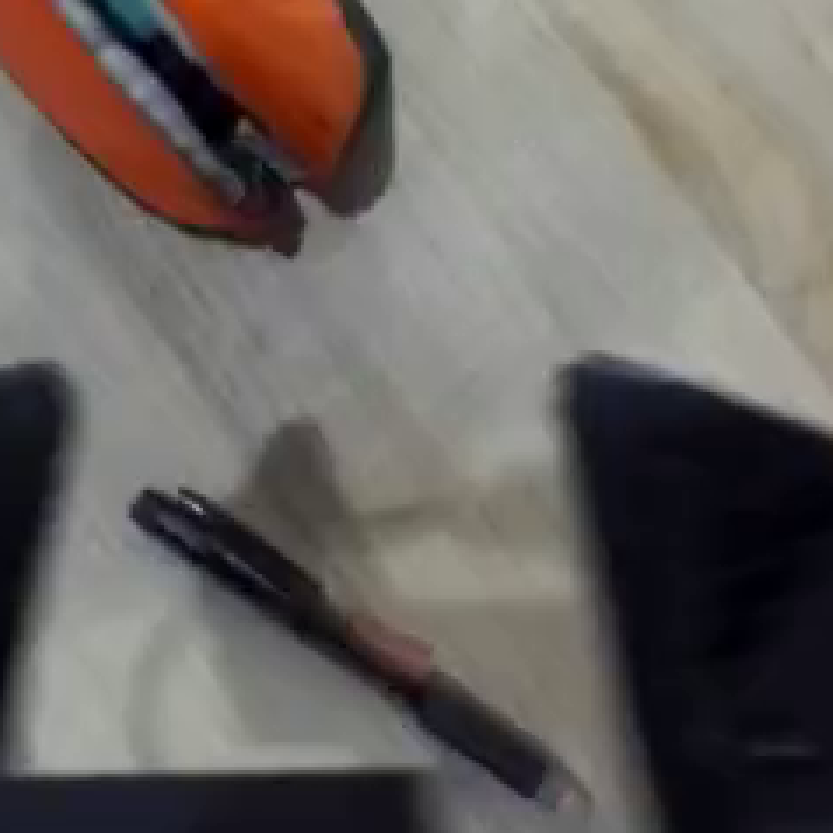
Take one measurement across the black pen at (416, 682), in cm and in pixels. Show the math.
Physical size ≈ 13.8 cm
Edge pixels: (146, 491), (584, 800)
Apparent size = √((584 − 146)² + (800 − 491)²) = 536 px
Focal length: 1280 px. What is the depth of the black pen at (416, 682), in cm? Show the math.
Distance = focal length × physical size ÷ apparent size = 1280 × 13.8 ÷ 536 = 33.0 cm
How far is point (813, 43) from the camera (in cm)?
33.2
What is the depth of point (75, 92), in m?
0.308
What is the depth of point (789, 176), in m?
0.331
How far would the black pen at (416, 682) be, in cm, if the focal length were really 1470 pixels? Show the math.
Distance = focal length × physical size ÷ apparent size = 1470 × 13.8 ÷ 536 = 37.8 cm
